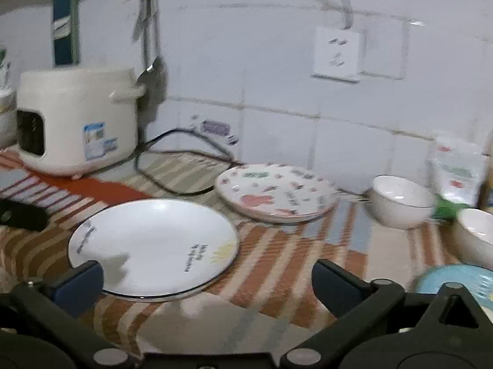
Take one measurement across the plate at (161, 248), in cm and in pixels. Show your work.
Actual size ≈ 19.4 cm
Opposite edges: (69, 257), (239, 243)
Size in pixels = sqrt((239 - 69)^2 + (257 - 243)^2) = 171 px
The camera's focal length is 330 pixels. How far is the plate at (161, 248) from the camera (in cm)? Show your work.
Distance from the camera = focal length * actual size / size in pixels = 330 * 19.4 / 171 = 37.4 cm
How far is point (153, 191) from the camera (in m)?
0.56
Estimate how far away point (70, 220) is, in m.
0.46
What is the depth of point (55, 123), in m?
0.53
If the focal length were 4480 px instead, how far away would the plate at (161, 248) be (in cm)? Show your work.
Distance from the camera = focal length * actual size / size in pixels = 4480 * 19.4 / 171 = 508.3 cm
